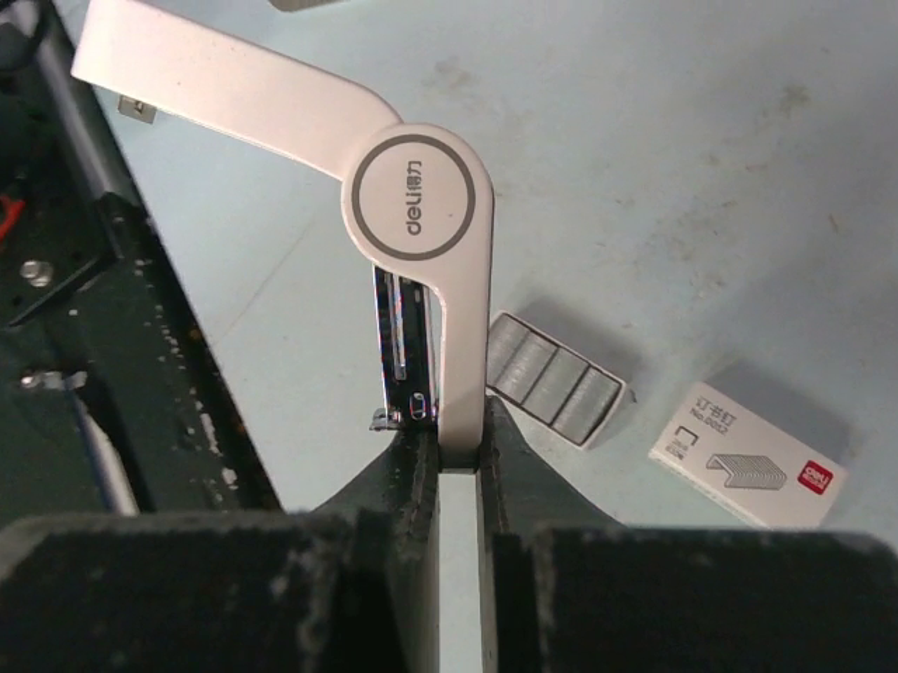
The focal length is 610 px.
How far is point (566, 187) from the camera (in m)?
0.26
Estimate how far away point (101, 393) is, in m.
0.29
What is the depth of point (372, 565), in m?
0.04
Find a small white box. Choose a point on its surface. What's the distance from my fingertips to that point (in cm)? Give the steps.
Where the fingertips would meet: pixel (459, 410), depth: about 14.9 cm
Small white box: pixel (740, 459), depth: about 19.7 cm
Ahead = object depth - fingertip depth = 19.7 - 14.9 = 4.8 cm
Right of the fingertips: about 9.2 cm
Down from the fingertips: about 2.2 cm
Distance = sqrt(ahead^2 + right^2 + down^2) = sqrt(4.8^2 + 9.2^2 + 2.2^2) = 10.6 cm
